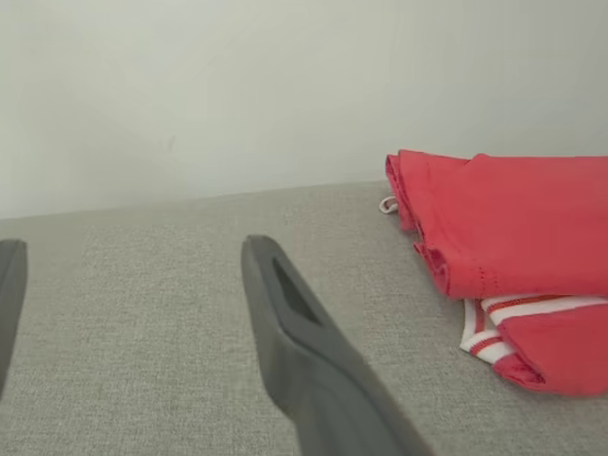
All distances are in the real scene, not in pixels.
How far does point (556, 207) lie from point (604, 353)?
0.322 feet

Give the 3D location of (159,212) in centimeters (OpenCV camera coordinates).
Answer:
(-11.1, -1.3, 41.0)

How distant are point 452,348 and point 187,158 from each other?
0.384 m

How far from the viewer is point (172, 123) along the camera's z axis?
55.4 cm

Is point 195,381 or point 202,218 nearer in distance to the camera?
point 195,381

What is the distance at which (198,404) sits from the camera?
23.0 cm

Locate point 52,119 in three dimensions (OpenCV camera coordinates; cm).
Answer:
(-26.6, -12.0, 53.6)

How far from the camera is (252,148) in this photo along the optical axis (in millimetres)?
574

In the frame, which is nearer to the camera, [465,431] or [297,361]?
[297,361]

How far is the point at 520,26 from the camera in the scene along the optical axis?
1.799 feet

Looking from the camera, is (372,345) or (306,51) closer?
(372,345)

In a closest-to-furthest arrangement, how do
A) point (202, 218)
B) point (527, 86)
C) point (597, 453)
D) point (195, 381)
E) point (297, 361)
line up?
point (297, 361) → point (597, 453) → point (195, 381) → point (202, 218) → point (527, 86)

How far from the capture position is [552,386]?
9.04 inches

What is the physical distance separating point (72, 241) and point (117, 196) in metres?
0.224

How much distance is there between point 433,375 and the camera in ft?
0.813

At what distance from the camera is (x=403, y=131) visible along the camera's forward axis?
58.2 cm

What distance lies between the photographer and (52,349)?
25.8 cm

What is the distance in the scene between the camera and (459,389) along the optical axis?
0.241m

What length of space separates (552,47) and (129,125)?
1.324 feet

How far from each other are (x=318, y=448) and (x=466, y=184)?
295mm

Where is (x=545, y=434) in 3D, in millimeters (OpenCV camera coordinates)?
(86, 76, 223)

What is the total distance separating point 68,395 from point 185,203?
0.222 metres

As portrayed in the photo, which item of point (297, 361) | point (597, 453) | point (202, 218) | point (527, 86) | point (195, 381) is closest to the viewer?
point (297, 361)
